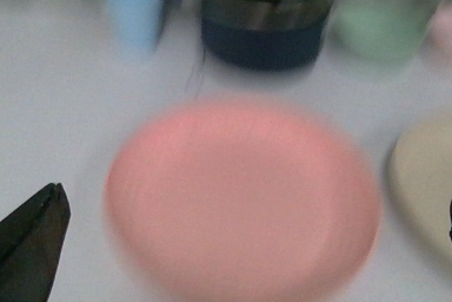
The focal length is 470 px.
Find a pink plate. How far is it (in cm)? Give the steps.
Pixel: (241, 202)
Edges: (106, 206), (380, 206)
Size in the image = 380 - 106 = 274 px
Actual size ≈ 21.3 cm
Depth = focal length * actual size / size in the image = 470 * 21.3 / 274 = 36.5 cm
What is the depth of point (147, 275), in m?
0.337
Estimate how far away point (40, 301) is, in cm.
8.9
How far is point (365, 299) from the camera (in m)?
0.331
